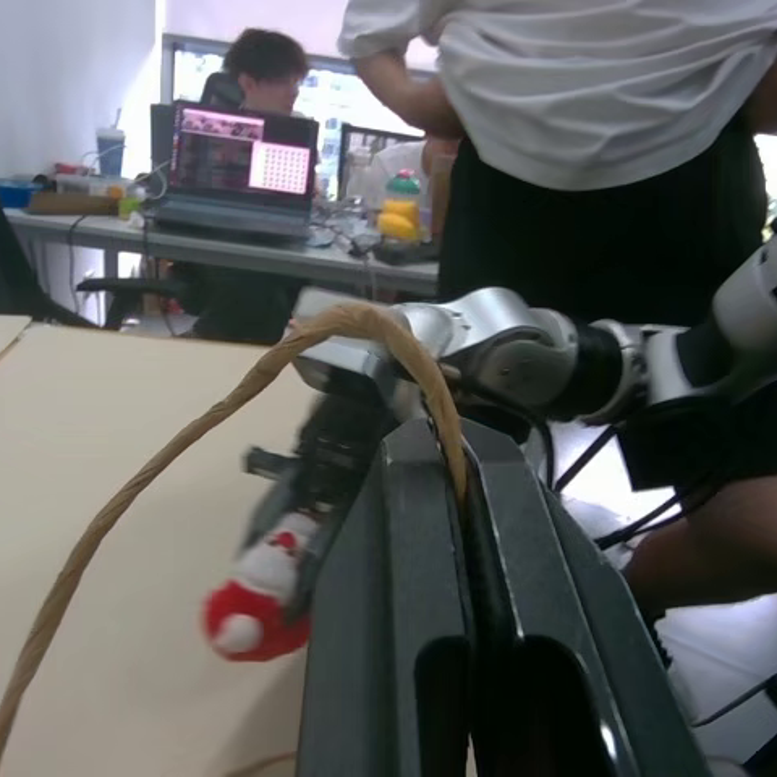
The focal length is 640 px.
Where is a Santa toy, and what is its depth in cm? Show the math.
Position in the image: (246, 624)
Endpoints: (252, 660), (263, 535)
Span in the image = √((263 − 252)² + (660 − 535)²) = 125 px
True span ≈ 4.7 cm
Depth = focal length × true span / span in the image = 640 × 4.7 / 125 = 24.1 cm
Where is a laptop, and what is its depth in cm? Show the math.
Position in the image: (243, 162)
Endpoints: (171, 163), (312, 179)
Span in the image = √((312 − 171)² + (179 − 163)²) = 142 px
True span ≈ 27.2 cm
Depth = focal length × true span / span in the image = 640 × 27.2 / 142 = 122.6 cm
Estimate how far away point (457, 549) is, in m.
0.07
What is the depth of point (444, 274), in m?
0.86
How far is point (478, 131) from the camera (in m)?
0.78
